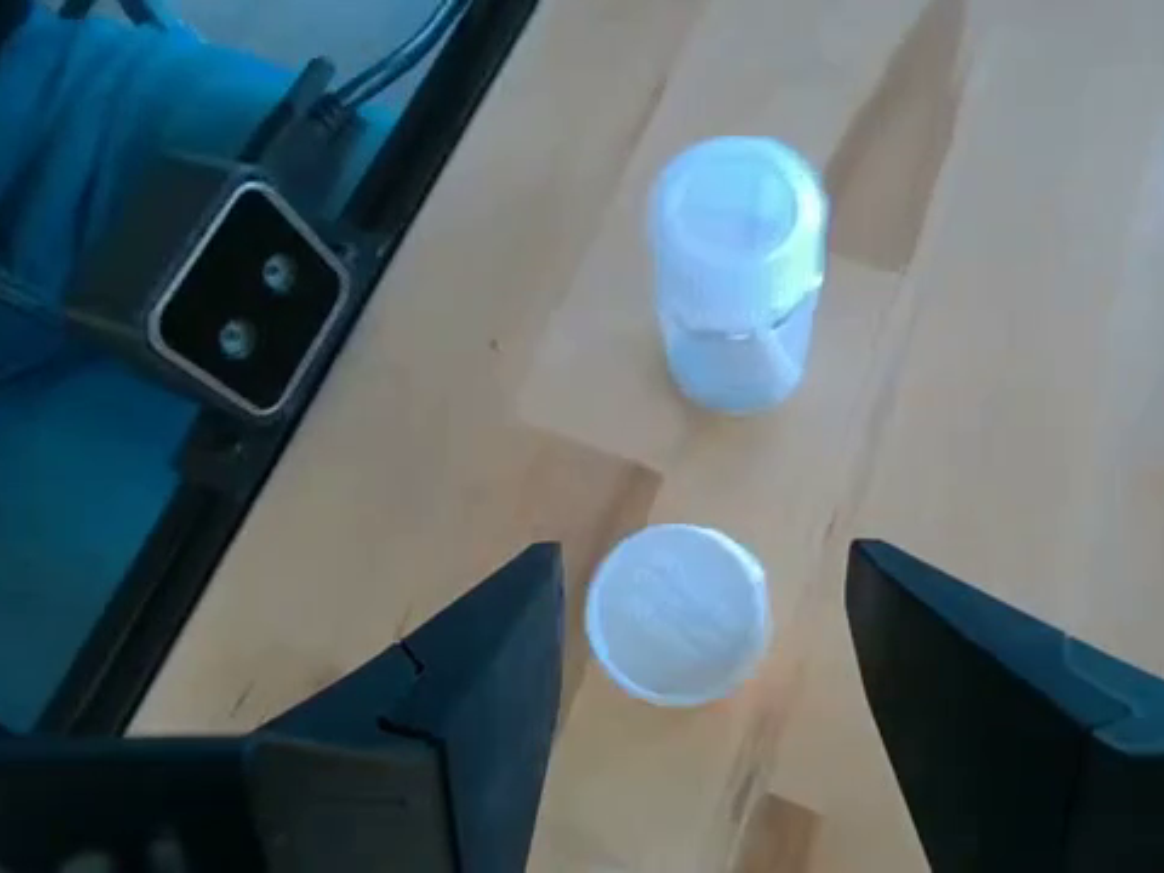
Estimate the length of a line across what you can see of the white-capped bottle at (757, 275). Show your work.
Actual size ~ 3.2 cm
Endpoints: (655, 275), (823, 275)
Size in pixels = 823 - 655 = 168 px
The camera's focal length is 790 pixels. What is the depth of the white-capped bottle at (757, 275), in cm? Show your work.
Distance from the camera = focal length * actual size / size in pixels = 790 * 3.2 / 168 = 15.0 cm
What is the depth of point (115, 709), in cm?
18.1
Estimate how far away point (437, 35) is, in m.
0.23
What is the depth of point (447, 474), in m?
0.19
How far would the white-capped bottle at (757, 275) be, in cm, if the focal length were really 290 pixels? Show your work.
Distance from the camera = focal length * actual size / size in pixels = 290 * 3.2 / 168 = 5.5 cm
